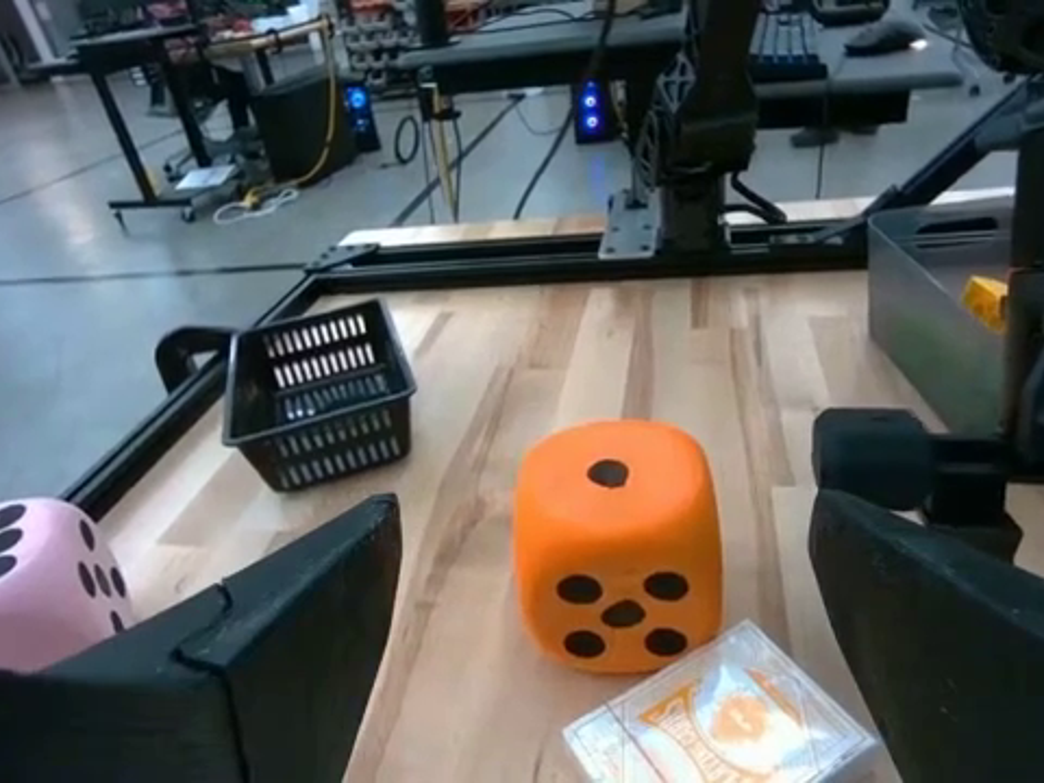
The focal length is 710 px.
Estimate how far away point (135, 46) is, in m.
3.648
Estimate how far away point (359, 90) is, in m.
4.781
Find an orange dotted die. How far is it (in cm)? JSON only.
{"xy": [618, 551], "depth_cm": 26.0}
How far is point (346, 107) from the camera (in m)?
4.698
